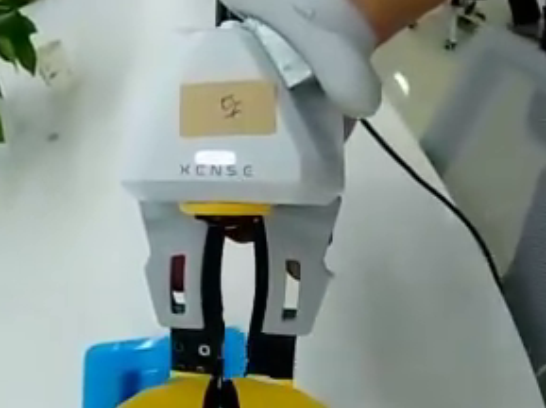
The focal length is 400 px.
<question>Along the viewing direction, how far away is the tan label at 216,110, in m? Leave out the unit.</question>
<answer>0.103</answer>
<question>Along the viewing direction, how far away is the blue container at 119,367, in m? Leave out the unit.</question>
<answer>0.297</answer>
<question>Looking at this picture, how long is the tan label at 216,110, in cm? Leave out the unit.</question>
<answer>2.5</answer>
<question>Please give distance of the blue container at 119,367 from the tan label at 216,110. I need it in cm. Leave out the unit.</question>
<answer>26.4</answer>
